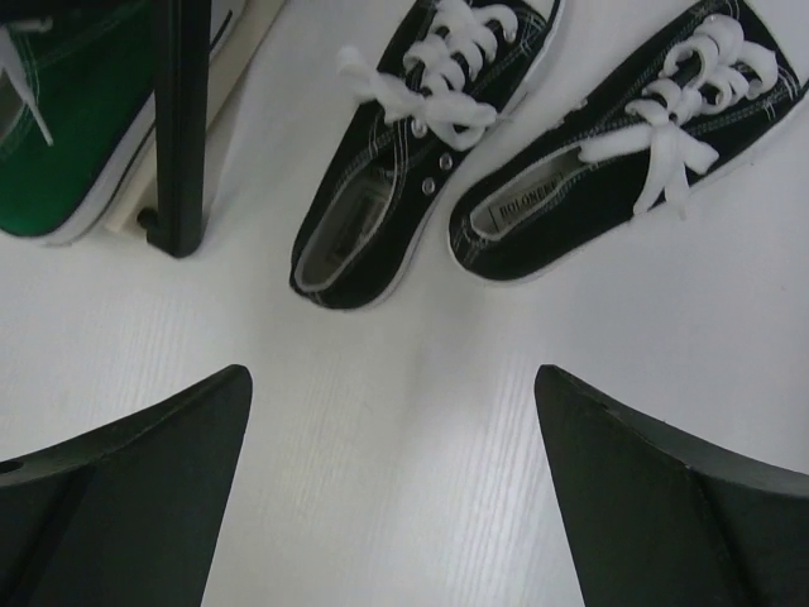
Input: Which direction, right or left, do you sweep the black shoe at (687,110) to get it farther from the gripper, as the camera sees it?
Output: Right.
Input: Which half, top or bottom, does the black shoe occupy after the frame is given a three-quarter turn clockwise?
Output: Top.
